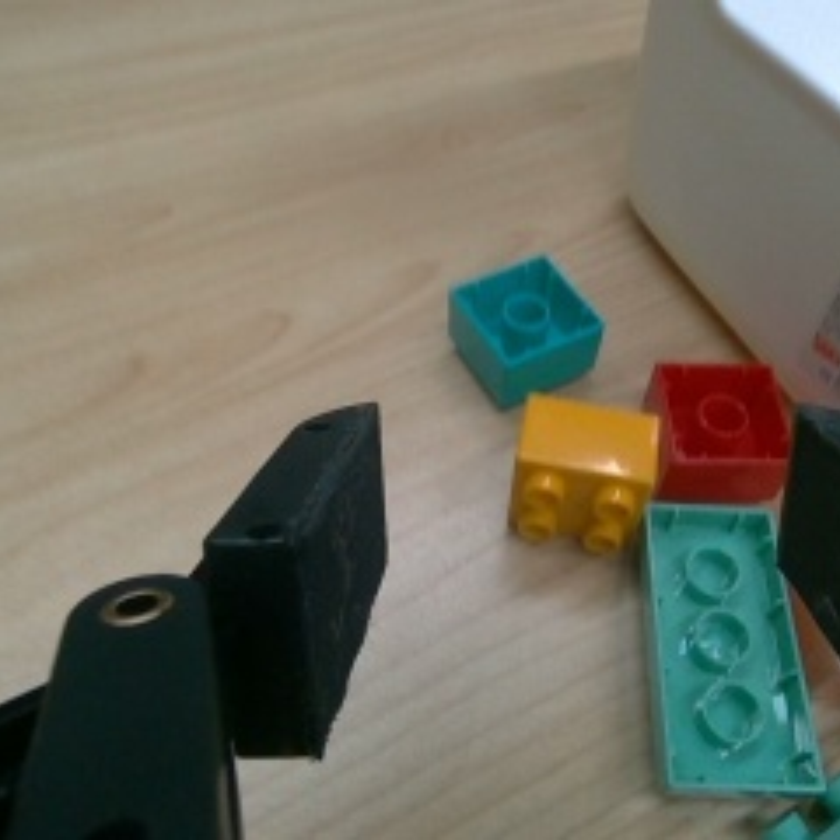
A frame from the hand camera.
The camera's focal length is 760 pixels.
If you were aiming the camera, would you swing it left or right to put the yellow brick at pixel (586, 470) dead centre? right
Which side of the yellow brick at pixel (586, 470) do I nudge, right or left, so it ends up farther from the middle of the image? left
